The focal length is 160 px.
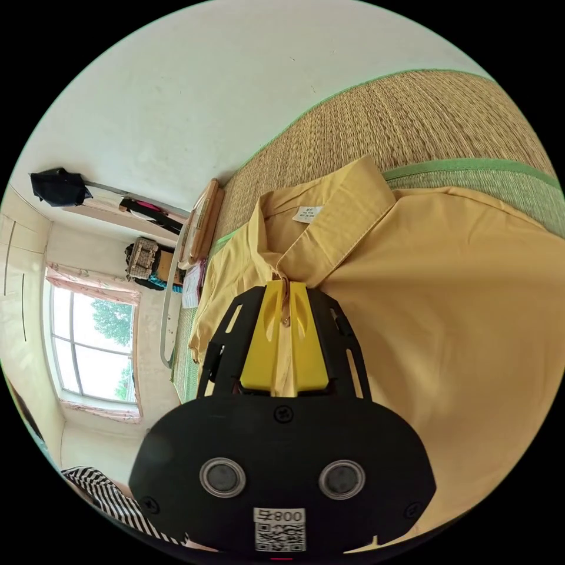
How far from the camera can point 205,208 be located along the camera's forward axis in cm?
54.8

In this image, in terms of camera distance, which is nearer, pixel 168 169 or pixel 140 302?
pixel 168 169

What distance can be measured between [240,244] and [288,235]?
159 mm

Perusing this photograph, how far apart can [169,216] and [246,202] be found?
93.4 cm

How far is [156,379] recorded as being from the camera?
2.421 meters

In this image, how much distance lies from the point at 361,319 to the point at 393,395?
0.247ft

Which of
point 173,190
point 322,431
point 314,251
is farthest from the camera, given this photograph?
point 173,190

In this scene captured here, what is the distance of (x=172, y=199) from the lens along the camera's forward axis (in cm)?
80.3

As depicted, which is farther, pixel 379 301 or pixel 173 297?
pixel 173 297

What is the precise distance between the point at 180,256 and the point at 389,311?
97.7cm

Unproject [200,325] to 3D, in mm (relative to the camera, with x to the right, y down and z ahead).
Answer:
(-243, 115, 438)

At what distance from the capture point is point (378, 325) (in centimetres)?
12.7

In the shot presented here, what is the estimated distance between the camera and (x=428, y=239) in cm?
10.5

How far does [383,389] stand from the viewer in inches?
4.29

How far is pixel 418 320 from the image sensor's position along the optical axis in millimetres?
103

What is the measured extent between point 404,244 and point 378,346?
0.093m

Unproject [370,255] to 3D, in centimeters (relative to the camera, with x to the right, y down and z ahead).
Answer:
(8.2, -3.0, 14.2)

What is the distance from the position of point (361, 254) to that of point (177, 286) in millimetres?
2708

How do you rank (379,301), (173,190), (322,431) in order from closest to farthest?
(322,431) → (379,301) → (173,190)

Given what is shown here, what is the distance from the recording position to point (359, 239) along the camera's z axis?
13.9 centimetres

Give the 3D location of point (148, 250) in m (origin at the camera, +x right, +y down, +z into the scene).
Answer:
(-1.847, -0.487, 1.749)

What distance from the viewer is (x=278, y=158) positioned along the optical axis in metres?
0.333

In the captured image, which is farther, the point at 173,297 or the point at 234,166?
the point at 173,297
